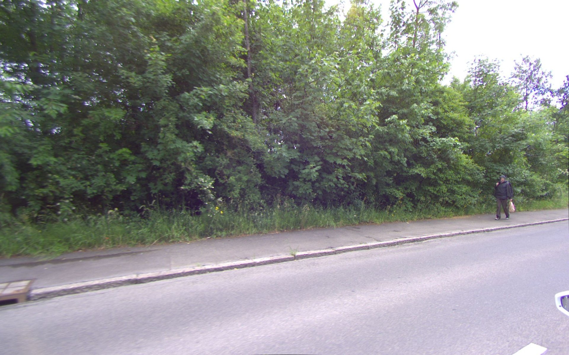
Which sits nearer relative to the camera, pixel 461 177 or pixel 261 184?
pixel 261 184

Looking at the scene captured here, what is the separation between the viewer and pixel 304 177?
26.4 ft

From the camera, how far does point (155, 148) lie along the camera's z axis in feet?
20.7

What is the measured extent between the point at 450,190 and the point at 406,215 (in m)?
3.19

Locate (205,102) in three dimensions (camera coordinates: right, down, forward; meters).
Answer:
(-1.88, -1.72, 6.78)

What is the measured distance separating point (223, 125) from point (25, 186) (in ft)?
14.7

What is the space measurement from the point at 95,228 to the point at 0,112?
2.43m

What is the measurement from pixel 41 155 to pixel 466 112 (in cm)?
1562

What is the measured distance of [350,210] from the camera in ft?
29.4

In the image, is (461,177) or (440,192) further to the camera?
(461,177)

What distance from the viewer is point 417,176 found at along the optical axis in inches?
428

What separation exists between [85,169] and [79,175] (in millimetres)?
153

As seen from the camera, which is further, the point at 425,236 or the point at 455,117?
the point at 455,117

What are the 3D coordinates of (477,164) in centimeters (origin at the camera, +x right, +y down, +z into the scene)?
(882, -67, 1349)

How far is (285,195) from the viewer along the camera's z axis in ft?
28.6

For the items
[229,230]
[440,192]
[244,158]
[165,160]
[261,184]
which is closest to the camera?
[165,160]

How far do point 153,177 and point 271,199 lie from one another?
3.36 metres

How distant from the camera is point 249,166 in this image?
770 centimetres

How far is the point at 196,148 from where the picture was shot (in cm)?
619

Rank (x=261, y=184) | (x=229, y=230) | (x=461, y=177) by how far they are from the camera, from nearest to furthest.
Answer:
(x=229, y=230) < (x=261, y=184) < (x=461, y=177)

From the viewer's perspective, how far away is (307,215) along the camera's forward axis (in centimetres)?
831

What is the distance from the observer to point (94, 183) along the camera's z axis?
578 centimetres

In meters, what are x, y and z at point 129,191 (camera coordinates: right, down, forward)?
(-3.49, 0.25, 6.49)
